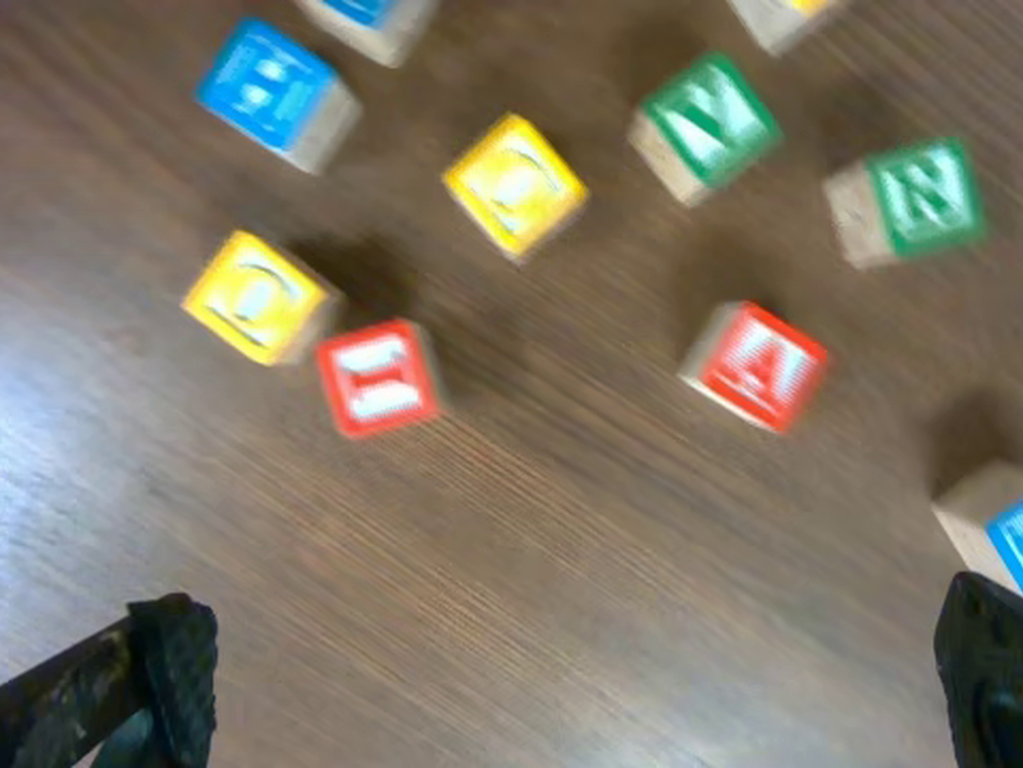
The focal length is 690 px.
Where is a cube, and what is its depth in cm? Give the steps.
Location: (271, 88)
Edges: (254, 140), (310, 54)
Size in the image = √((310 − 254)² + (140 − 54)²) = 103 px
True size ≈ 3.1 cm
Depth = focal length × true size / size in the image = 690 × 3.1 / 103 = 20.8 cm
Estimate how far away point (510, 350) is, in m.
0.24
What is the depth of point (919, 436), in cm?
24.8
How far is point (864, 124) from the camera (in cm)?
24.1
